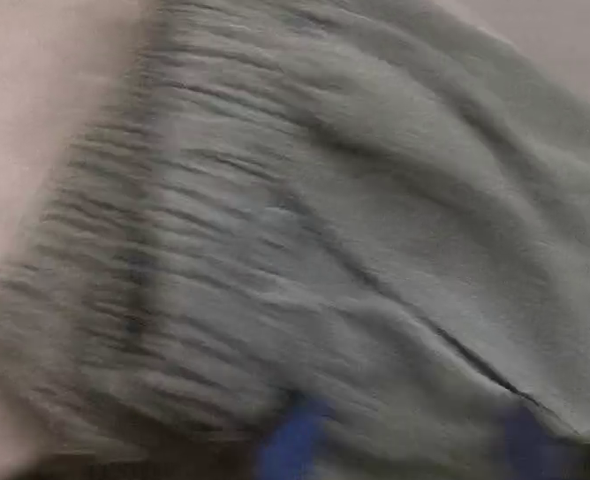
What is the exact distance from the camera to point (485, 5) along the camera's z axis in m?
0.375

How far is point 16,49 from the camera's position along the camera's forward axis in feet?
0.696

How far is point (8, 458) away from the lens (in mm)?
150

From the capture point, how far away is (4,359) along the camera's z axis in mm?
158

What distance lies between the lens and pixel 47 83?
212 mm
